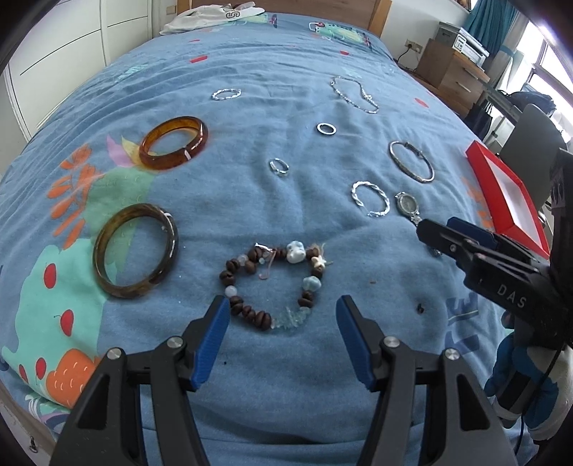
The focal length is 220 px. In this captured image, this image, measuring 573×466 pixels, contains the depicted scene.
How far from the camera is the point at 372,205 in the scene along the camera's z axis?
0.181 metres

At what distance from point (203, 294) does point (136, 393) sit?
0.079 meters

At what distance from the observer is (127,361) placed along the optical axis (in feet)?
0.197

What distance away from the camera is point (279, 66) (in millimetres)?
315

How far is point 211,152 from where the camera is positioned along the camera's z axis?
0.605ft

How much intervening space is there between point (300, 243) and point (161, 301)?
103 millimetres

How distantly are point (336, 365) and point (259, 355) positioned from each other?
0.155ft

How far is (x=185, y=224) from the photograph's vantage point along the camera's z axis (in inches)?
5.90

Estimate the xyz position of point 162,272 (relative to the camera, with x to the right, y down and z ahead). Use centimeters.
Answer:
(-8.0, 2.1, 12.9)

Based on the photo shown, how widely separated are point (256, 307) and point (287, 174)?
4.42 inches

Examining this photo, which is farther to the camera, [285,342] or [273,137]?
[273,137]

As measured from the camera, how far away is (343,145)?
0.697ft

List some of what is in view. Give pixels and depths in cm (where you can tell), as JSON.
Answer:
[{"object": "amber bangle", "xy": [173, 142]}, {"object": "small dark crumb", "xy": [419, 307], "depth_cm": 14.0}, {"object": "brown beaded bracelet", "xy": [271, 283]}, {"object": "blue bedspread", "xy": [286, 214], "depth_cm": 16.5}, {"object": "dark green bangle", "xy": [136, 251]}]

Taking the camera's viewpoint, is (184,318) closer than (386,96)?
Yes

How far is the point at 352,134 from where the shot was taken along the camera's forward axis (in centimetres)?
22.5

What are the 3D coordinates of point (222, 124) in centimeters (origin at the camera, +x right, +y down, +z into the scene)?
(-6.6, -12.5, 20.5)

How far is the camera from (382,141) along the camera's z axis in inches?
9.07

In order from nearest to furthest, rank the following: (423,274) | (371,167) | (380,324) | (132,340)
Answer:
1. (132,340)
2. (380,324)
3. (423,274)
4. (371,167)
